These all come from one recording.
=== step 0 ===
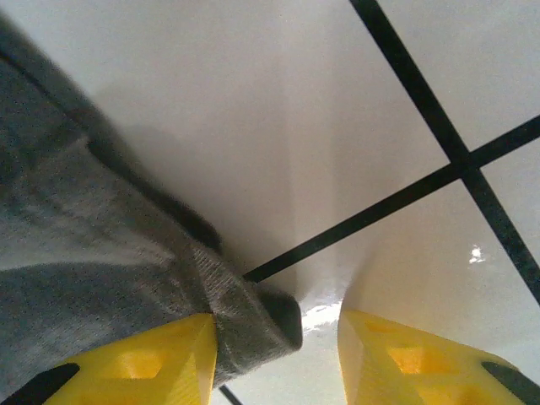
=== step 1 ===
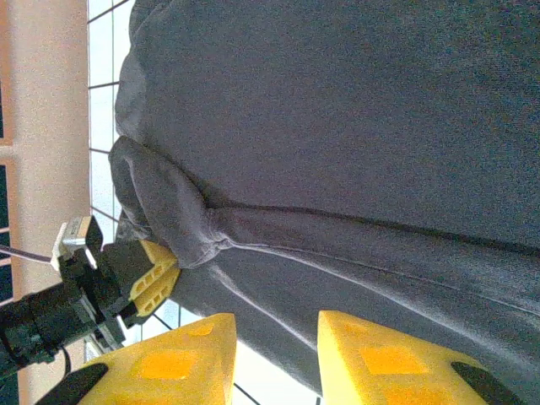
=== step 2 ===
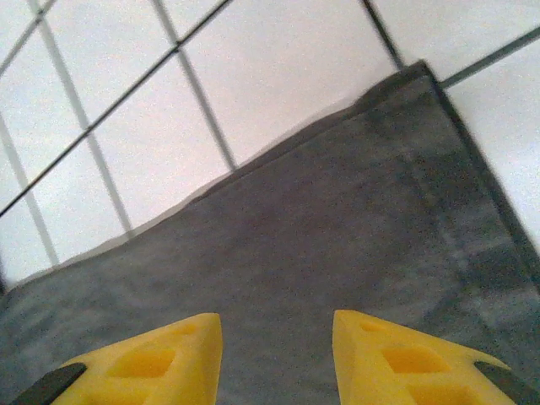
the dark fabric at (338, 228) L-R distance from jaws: right by 3 cm
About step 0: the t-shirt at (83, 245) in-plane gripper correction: left by 5 cm and up by 2 cm
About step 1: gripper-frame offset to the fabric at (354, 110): right by 5 cm, up by 3 cm and forward by 15 cm
